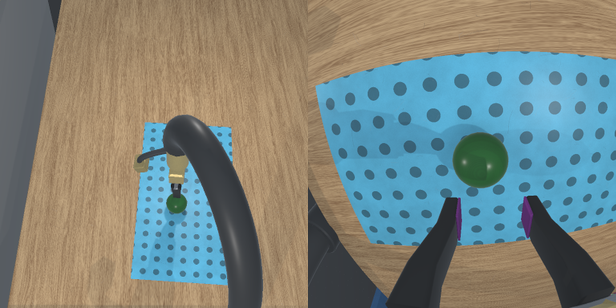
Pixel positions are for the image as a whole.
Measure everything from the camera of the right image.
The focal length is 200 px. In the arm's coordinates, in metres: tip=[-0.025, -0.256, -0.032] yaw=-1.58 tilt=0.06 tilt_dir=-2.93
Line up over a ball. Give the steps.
Ball: at (480, 160)
Spot straight below the gripper: (486, 171)
Error right in the picture ≈ -0.006 m
Error up in the picture ≈ 0.010 m
Picture right, in the arm's axes = (cos(yaw), sin(yaw)) = (cos(-1.58), sin(-1.58)) = (-0.009, -1.000)
Picture up, in the arm's axes = (-sin(yaw), cos(yaw)) = (1.000, -0.009)
Move = error right × picture right + error up × picture up = -0.006 × (-0.009, -1.000) + 0.010 × (1.000, -0.009) = (0.010, 0.006) m
Goal = tip + move = (-0.025, -0.256) + (0.010, 0.006) = (-0.015, -0.250) m
Length of the move = √(0.010² + 0.006²) = 0.012 m
Already lined up (within 0.02 m)? 0.012 < 0.02, so yes
